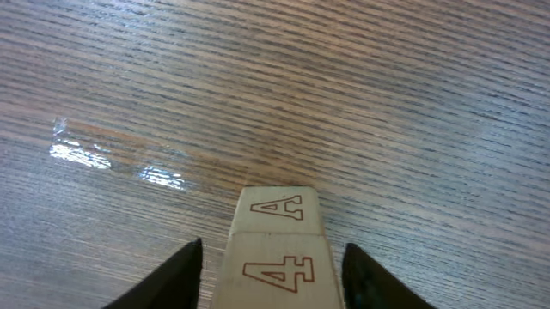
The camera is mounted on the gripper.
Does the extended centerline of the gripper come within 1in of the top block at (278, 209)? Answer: Yep
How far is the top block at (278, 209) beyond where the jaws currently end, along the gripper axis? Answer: Roughly 8mm
